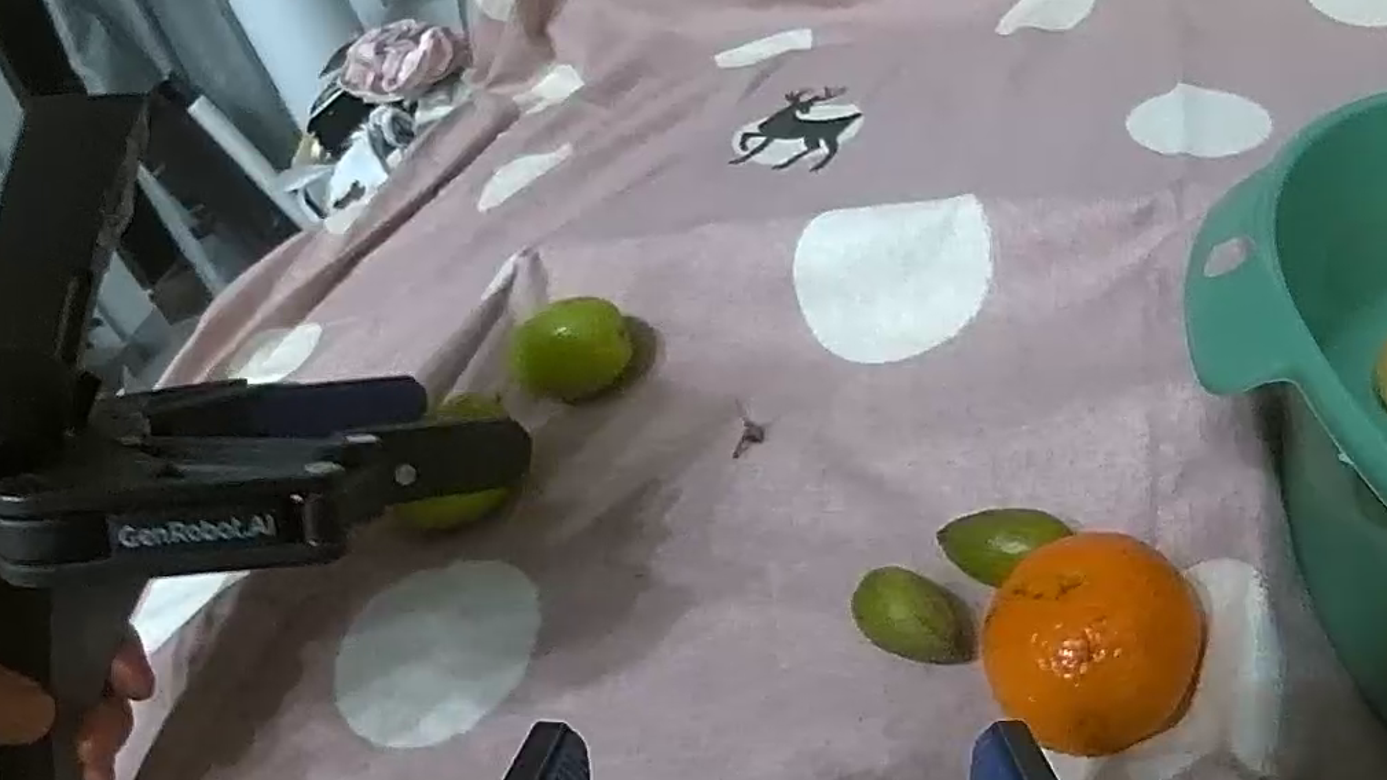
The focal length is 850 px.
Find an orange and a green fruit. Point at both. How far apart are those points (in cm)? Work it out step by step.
Orange: at (1090, 637), depth: about 14.2 cm
Green fruit: at (983, 544), depth: about 19.5 cm
Offset in the image plane: about 1.7 cm
Depth offset = 19.5 - 14.2 = 5.3 cm
Distance = sqrt(offset in the image plane^2 + depth offset^2) = sqrt(1.7^2 + 5.3^2) = 5.6 cm
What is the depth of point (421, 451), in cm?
18.8
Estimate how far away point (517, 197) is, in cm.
45.9
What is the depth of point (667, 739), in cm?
19.7
